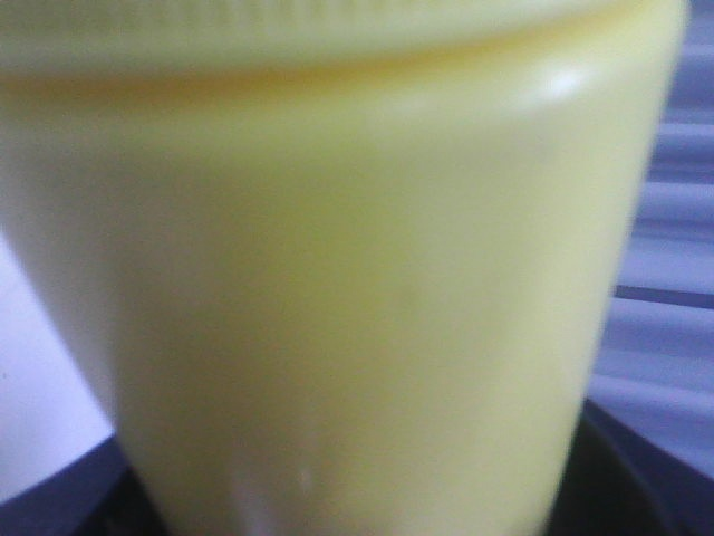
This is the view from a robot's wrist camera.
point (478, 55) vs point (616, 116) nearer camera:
Point (478, 55)
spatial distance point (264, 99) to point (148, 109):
1.4 centimetres
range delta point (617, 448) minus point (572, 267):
-5.5 centimetres
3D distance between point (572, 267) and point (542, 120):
3.4 centimetres
